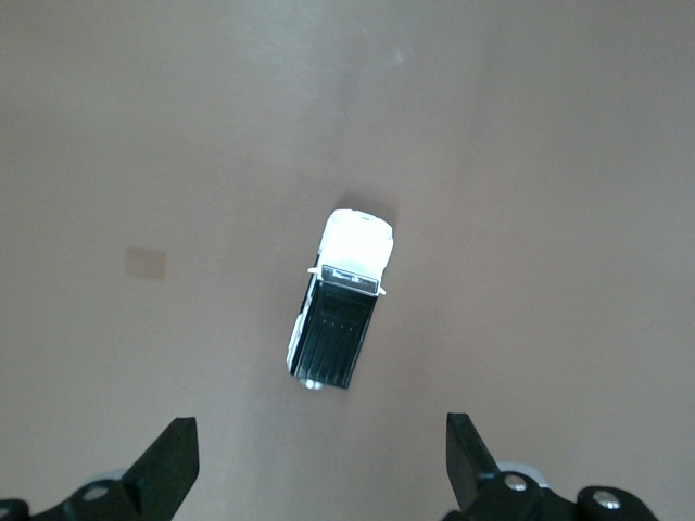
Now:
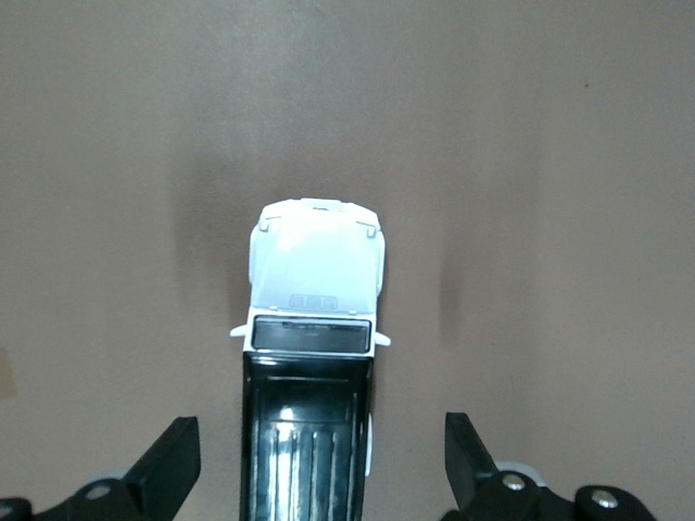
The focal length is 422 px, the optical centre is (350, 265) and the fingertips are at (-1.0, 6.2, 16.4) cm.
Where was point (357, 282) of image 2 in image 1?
[379, 262]
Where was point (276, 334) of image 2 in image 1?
[332, 275]
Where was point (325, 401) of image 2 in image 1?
[350, 311]
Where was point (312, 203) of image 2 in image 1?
[361, 214]
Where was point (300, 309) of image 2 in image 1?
[345, 267]
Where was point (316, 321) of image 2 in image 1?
[353, 274]
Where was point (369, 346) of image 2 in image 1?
[376, 291]
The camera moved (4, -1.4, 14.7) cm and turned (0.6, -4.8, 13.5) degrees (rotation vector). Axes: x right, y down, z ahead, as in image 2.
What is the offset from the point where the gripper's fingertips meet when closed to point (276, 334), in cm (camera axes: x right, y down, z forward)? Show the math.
Same point in image 1: (332, 275)
Lens distortion: small
With the camera's turn undone = (332, 275) rotated by (-0.6, 4.8, -13.5) degrees = (370, 279)
Shift in x = 370 - 276 = 94 px
Pixels from centre = 370 - 350 = 20 px
Depth = (focal length × move right - pixels from centre × move ahead) / shift = (422 × 4 - 20 × 14.7) / 94 = (1688 - 294) / 94 = 1394 / 94 = 14.8 cm
Right of the camera = (x - centre x) × depth / focal length = (276 - 350) × 14.8 / 422 = -2.6 cm
Down from the camera = (y - centre y) × depth / focal length = (334 - 265) × 14.8 / 422 = 2.4 cm
From the fingertips = (right, down, depth) - fingertips = (-2.6, 2.4, 14.8) - (-1.0, 6.2, 16.4) = (-1.6, -3.8, -1.6) cm
Between the fingers? no
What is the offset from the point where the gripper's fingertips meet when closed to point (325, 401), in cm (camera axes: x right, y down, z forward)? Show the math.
Same point in image 1: (350, 311)
Lens distortion: small
With the camera's turn undone = (350, 311) rotated by (-0.6, 4.8, -13.5) degrees = (396, 310)
Shift in y = 310 - 401 = -91 px
Pixels from centre = 310 - 265 = 45 px
Depth = (focal length × move down - pixels from centre × move ahead) / shift = (422 × (-1.4) - 45 × 14.7) / (-91) = (-590.8 - 661.5) / (-91) = -1252.3 / (-91) = 13.8 cm
Right of the camera = (x - centre x) × depth / focal length = (325 - 350) × 13.8 / 422 = -0.8 cm
Down from the camera = (y - centre y) × depth / focal length = (401 - 265) × 13.8 / 422 = 4.4 cm
From the fingertips = (right, down, depth) - fingertips = (-0.8, 4.4, 13.8) - (-1.0, 6.2, 16.4) = (0.2, -1.8, -2.6) cm
Between the fingers? no
